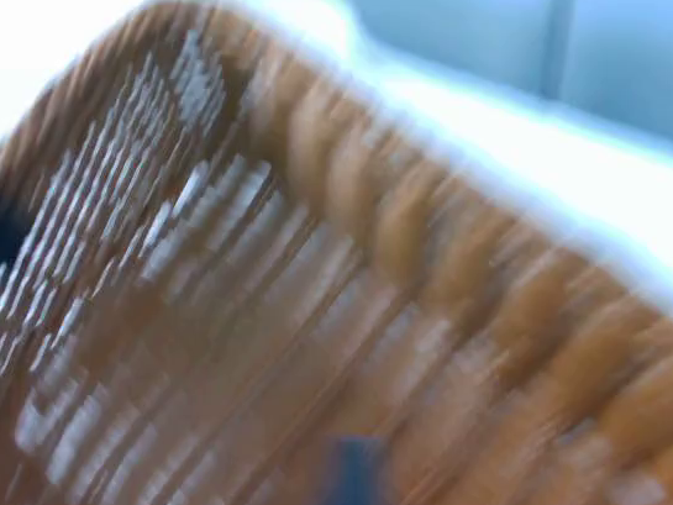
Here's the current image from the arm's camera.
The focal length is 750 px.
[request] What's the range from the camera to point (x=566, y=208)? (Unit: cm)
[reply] It's roughly 43.1 centimeters from the lens.
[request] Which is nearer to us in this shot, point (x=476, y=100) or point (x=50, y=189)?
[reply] That would be point (x=50, y=189).
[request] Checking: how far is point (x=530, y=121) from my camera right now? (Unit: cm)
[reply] Somewhere near 45.8 centimeters.
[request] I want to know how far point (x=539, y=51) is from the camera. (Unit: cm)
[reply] Its depth is about 52.0 centimeters.
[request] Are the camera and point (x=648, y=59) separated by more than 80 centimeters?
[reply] no
